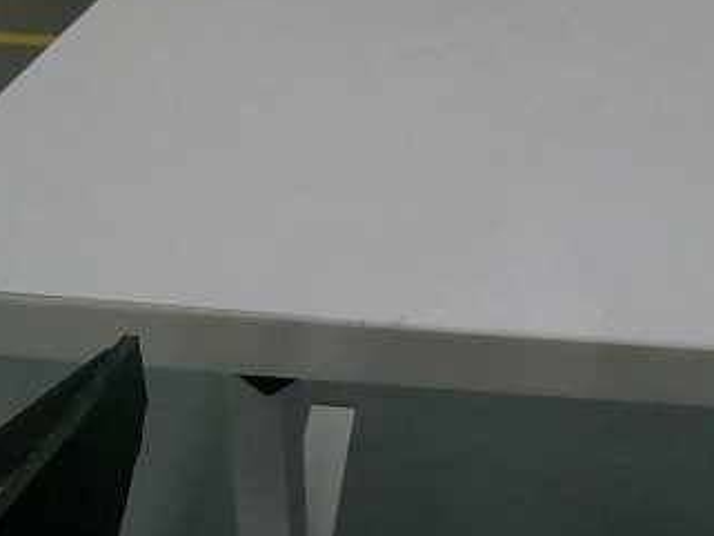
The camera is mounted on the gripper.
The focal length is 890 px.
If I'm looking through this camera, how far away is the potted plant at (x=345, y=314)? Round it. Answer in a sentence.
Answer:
I can't see the potted plant here.
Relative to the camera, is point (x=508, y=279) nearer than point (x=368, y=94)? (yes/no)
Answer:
Yes
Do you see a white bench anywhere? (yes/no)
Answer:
Yes
